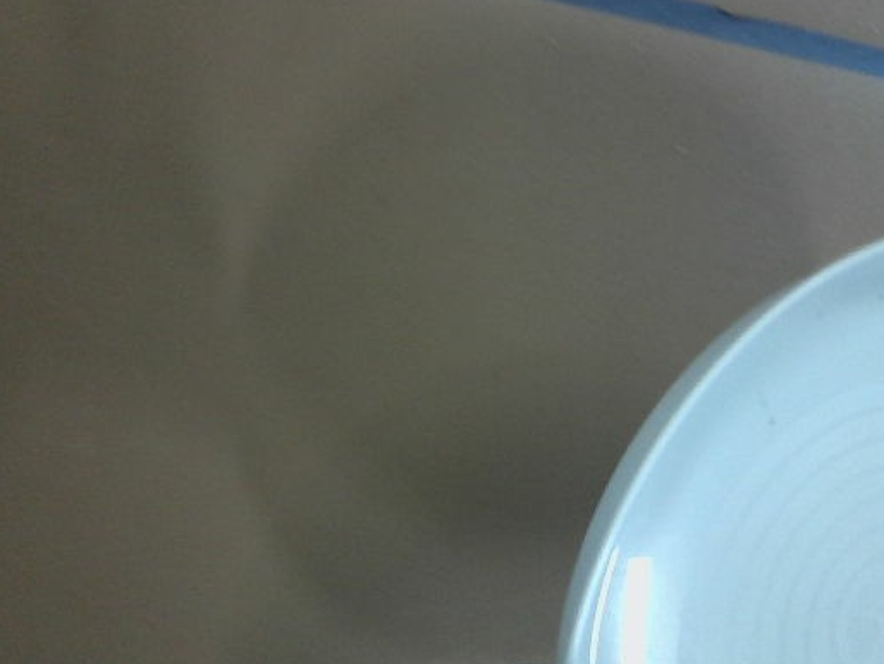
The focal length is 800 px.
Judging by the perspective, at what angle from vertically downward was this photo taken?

21 degrees

